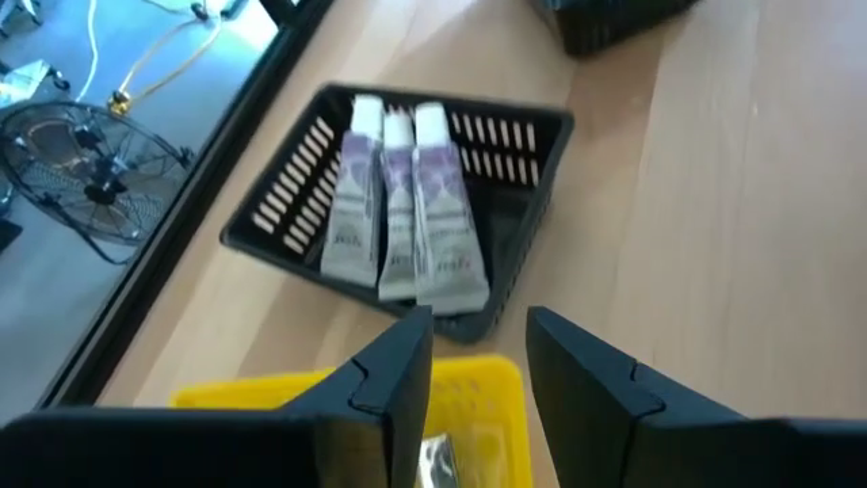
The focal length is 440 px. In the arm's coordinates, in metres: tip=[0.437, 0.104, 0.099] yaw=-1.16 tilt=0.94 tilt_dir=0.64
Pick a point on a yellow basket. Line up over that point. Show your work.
Yellow basket: pixel (461, 405)
Spot straight below the gripper: (509, 372)
Gap right in the picture ≈ -0.024 m
Gap up in the picture ≈ -0.004 m
Picture right, in the arm's axes = (cos(yaw), sin(yaw)) = (cos(-1.16), sin(-1.16)) = (0.399, -0.917)
Picture up, in the arm's axes = (-sin(yaw), cos(yaw)) = (0.917, 0.399)
Move = gap right × picture right + gap up × picture up = -0.024 × (0.399, -0.917) + (-0.004) × (0.917, 0.399) = (-0.013, 0.020) m
Goal = tip + move = (0.437, 0.104) + (-0.013, 0.020) = (0.424, 0.124) m
Length of the move = √((-0.013)² + 0.020²) = 0.024 m
Lined up before moving (within 0.02 m)? 0.024 ≥ 0.02, so no
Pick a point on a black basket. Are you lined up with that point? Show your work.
Black basket: pixel (277, 204)
Spot straight below the gripper: (509, 372)
Gap right in the picture ≈ -0.123 m
Gap up in the picture ≈ 0.110 m
Picture right, in the arm's axes = (cos(yaw), sin(yaw)) = (cos(-1.16), sin(-1.16)) = (0.399, -0.917)
Picture up, in the arm's axes = (-sin(yaw), cos(yaw)) = (0.917, 0.399)
Move = gap right × picture right + gap up × picture up = -0.123 × (0.399, -0.917) + 0.110 × (0.917, 0.399) = (0.052, 0.157) m
Goal = tip + move = (0.437, 0.104) + (0.052, 0.157) = (0.489, 0.261) m
Length of the move = √(0.052² + 0.157²) = 0.165 m
Lined up (within 0.02 m)? 0.165 ≥ 0.02, so no
